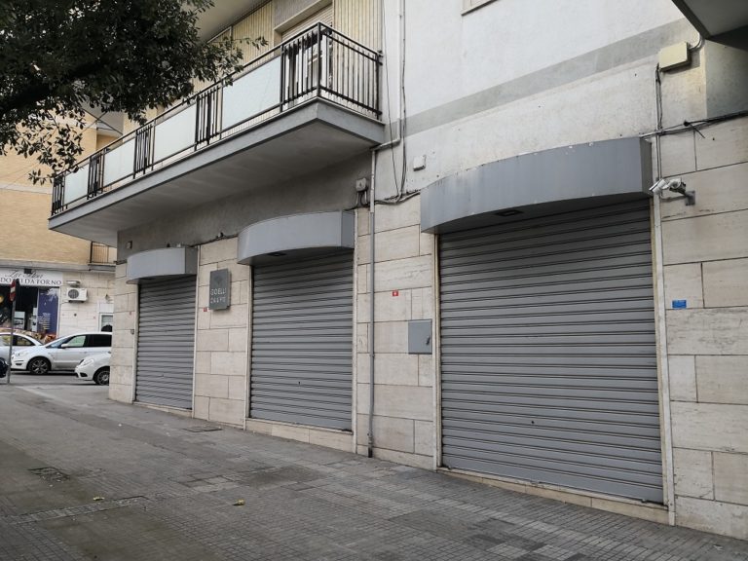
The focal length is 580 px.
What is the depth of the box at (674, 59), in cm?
547.7
